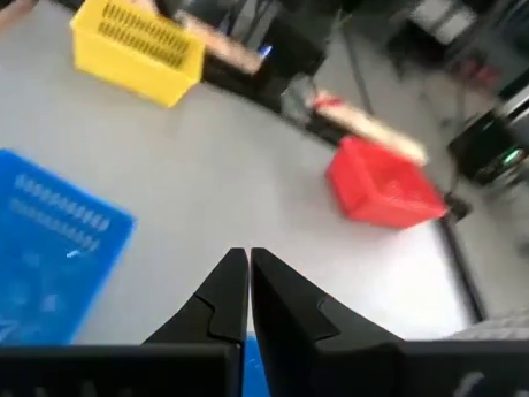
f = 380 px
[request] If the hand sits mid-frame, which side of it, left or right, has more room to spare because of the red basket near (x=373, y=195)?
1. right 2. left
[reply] 2
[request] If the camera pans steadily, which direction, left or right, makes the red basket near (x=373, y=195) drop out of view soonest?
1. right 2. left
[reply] 2
